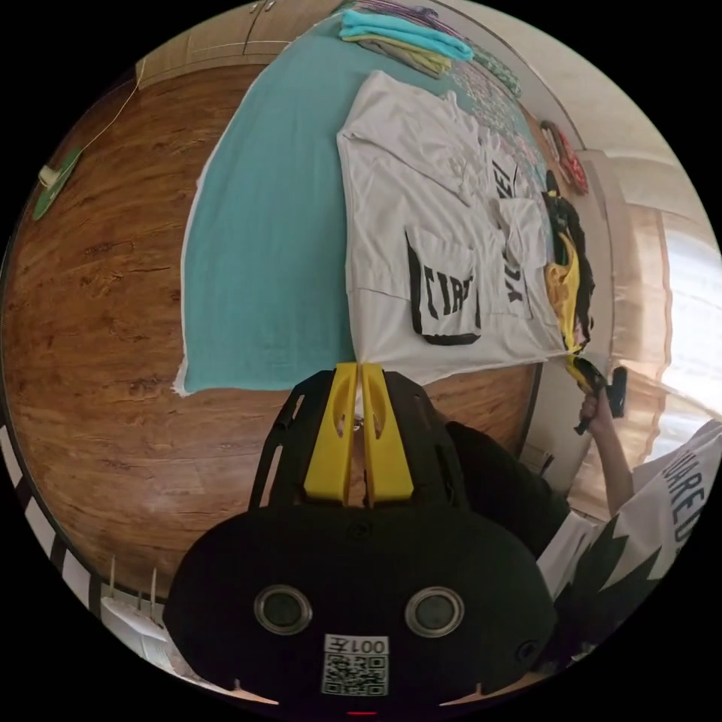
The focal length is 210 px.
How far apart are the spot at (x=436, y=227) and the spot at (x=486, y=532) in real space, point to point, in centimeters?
35.2 cm

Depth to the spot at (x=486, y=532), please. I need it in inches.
1.7 in

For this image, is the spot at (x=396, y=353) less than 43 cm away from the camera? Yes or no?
yes

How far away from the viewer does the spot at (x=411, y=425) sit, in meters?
0.083 m

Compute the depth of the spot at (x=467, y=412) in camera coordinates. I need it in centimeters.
146.1 cm

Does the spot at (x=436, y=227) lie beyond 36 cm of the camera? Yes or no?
no

